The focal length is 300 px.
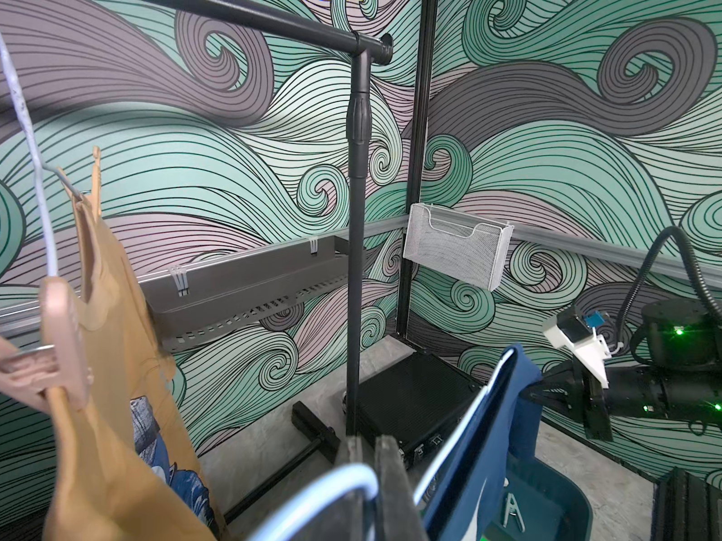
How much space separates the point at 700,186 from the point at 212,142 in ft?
2.76

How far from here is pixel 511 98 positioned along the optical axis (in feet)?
2.27

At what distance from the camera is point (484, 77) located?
0.72m

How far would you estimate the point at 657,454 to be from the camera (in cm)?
65.6

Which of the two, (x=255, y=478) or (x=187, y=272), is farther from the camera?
(x=255, y=478)

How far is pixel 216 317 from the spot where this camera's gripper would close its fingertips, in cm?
41.3

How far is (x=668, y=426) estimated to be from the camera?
0.63 m

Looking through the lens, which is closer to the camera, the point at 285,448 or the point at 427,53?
the point at 285,448

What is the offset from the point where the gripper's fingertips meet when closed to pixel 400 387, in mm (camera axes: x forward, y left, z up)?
(647, -96, -218)

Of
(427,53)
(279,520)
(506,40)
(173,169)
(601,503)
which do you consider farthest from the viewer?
(427,53)

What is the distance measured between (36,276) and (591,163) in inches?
37.81

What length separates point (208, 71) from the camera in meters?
0.49

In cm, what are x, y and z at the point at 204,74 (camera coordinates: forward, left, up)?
(48.9, 24.8, 29.2)

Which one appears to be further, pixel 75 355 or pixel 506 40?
pixel 506 40

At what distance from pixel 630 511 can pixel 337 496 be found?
80.1cm

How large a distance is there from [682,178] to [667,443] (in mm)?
522

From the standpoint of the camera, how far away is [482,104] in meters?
0.74

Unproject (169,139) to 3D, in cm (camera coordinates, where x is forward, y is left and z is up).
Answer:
(48.1, 29.9, 19.3)

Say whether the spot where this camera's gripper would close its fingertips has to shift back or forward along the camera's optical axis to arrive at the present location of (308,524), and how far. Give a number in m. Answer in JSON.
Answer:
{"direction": "back", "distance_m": 0.029}

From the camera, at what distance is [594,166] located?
617mm

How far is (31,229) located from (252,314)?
0.30 metres

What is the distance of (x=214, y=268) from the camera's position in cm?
54.8

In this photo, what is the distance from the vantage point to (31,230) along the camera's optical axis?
40.3 centimetres

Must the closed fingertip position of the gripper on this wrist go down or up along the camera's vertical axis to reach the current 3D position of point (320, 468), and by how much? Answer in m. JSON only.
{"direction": "down", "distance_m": 0.331}

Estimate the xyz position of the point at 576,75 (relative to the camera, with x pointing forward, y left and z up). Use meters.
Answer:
(0.604, -0.426, 0.361)

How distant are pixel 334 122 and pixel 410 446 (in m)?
0.66

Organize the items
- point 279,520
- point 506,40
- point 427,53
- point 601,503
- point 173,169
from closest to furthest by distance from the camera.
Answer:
point 279,520 < point 173,169 < point 601,503 < point 506,40 < point 427,53
